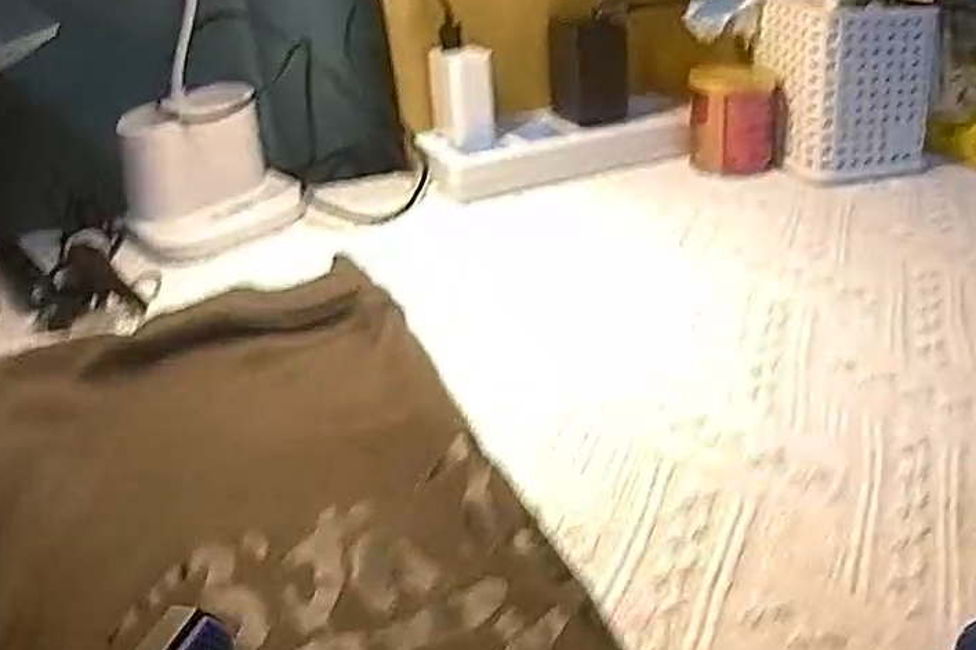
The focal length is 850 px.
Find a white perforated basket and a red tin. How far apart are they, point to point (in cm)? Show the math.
White perforated basket: at (845, 86), depth: about 48.4 cm
Red tin: at (735, 120), depth: about 51.1 cm
Offset in the image plane: about 6.8 cm
Depth offset = 51.1 - 48.4 = 2.7 cm
Distance = sqrt(offset in the image plane^2 + depth offset^2) = sqrt(6.8^2 + 2.7^2) = 7.3 cm
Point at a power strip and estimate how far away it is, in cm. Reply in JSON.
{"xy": [548, 155], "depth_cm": 51.2}
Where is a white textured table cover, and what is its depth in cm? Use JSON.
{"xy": [949, 431], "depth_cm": 31.6}
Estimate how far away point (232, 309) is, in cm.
34.1
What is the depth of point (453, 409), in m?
0.31
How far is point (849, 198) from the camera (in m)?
0.50
